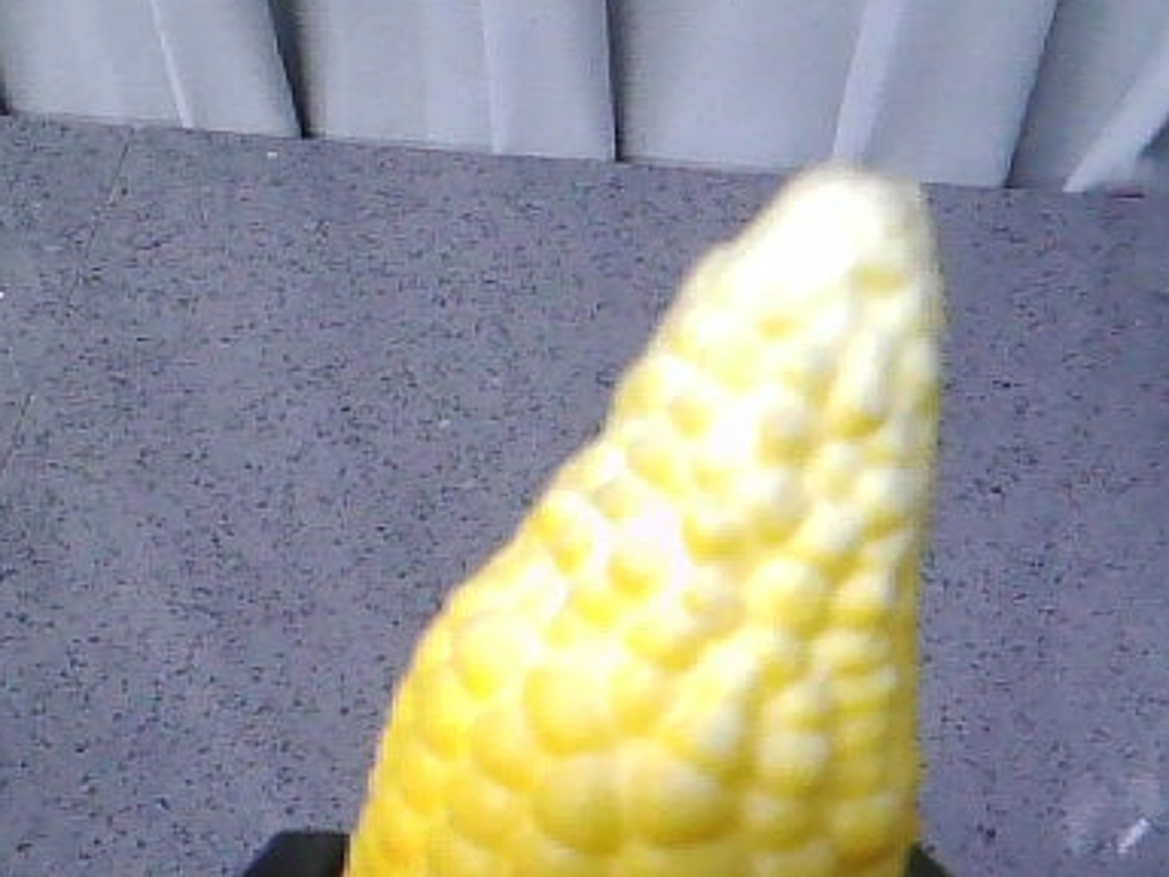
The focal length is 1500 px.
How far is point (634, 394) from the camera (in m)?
0.100
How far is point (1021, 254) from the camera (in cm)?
56.6
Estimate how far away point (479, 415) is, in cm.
53.0
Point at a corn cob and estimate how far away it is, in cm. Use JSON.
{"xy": [637, 826], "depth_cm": 9.1}
